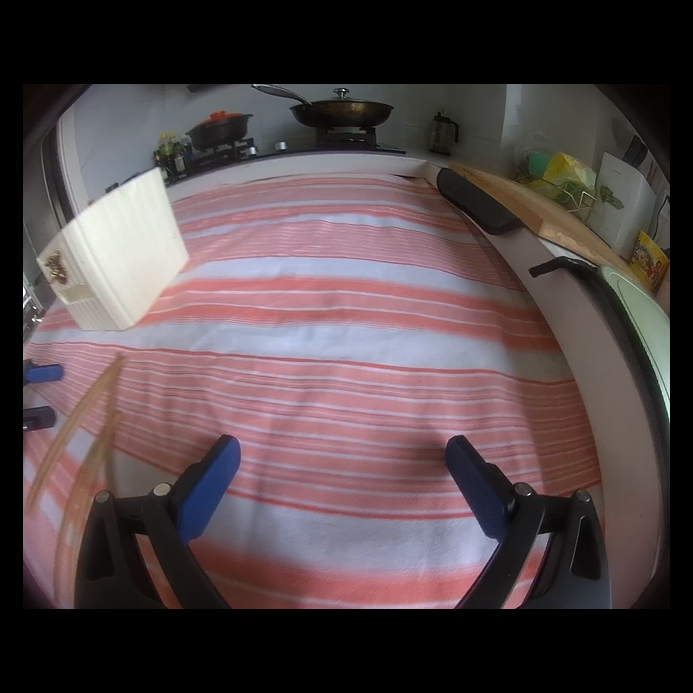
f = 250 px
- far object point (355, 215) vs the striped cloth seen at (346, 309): point (355, 215)
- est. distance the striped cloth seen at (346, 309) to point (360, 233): 0.122 m
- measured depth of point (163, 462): 0.105 m
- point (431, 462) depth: 0.108 m
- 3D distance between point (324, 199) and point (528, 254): 0.290 m
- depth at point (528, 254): 0.159 m
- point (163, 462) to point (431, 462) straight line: 0.144 m
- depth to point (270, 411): 0.125 m
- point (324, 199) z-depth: 0.316 m
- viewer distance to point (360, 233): 0.236 m
